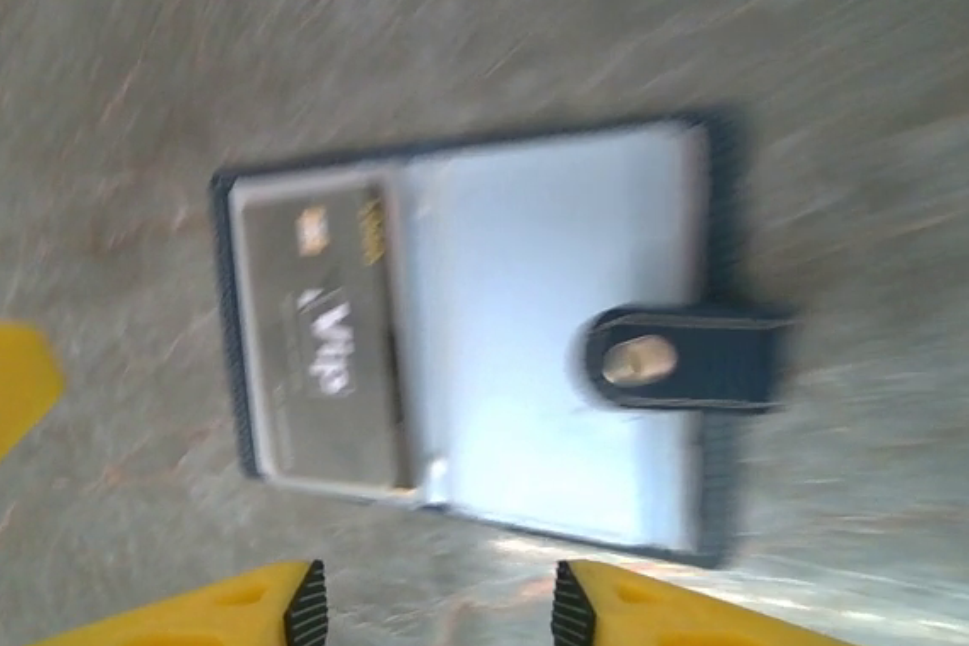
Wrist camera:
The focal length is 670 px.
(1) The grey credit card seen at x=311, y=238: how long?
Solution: around 88 millimeters
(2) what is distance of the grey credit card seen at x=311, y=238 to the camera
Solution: around 191 millimeters
